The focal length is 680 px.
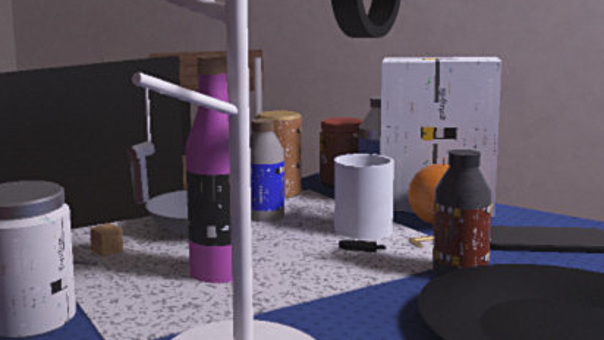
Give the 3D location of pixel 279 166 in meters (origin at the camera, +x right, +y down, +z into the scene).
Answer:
(-0.031, -0.005, 0.892)

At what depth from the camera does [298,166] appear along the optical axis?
100.9 centimetres

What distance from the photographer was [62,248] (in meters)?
0.58

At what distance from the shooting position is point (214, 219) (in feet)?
2.24

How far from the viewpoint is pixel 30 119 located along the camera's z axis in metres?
1.08

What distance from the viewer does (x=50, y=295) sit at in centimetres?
57.1

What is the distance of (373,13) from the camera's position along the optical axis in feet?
2.11

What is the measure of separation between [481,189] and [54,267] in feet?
1.37

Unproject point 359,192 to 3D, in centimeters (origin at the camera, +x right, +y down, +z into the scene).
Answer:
(6.5, 2.6, 82.9)

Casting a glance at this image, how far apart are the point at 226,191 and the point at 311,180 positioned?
0.45 m

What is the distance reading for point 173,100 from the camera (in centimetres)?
134.7

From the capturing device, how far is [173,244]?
2.659 feet

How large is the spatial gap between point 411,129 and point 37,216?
0.54m
